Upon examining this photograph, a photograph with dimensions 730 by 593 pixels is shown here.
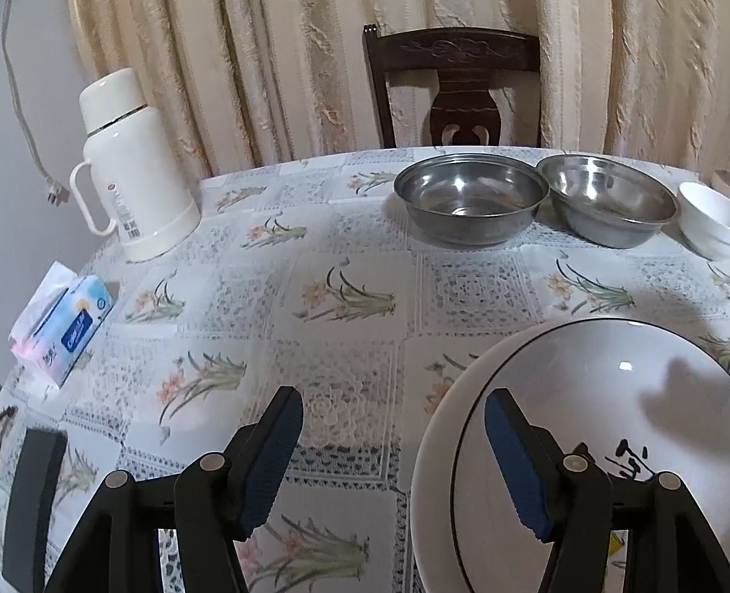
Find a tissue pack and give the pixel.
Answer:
(65, 323)

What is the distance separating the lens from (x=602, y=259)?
270 mm

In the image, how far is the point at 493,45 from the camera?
553 millimetres

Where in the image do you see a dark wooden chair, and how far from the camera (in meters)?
(457, 87), 0.639 meters

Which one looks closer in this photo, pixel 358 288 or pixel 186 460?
pixel 186 460

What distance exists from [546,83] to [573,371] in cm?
63.3

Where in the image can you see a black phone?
(33, 508)

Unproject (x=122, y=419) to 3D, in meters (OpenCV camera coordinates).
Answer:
(-0.194, 0.095, 0.215)

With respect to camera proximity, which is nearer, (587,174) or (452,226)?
(452,226)

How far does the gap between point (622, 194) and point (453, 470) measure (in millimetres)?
373

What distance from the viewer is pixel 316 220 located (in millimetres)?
387

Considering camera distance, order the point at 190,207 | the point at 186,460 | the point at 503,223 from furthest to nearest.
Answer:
the point at 190,207 → the point at 503,223 → the point at 186,460

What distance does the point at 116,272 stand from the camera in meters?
0.39

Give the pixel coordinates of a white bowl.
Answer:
(715, 221)

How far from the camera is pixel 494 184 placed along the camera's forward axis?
334mm

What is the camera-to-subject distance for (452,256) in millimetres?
303

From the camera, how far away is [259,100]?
0.68m

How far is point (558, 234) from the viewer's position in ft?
1.00

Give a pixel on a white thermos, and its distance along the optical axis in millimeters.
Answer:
[133,167], 329 millimeters

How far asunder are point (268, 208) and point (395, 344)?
28.3 cm

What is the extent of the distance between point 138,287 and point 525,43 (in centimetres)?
80.3

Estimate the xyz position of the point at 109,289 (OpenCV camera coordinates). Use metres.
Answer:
(-0.326, -0.010, 0.358)
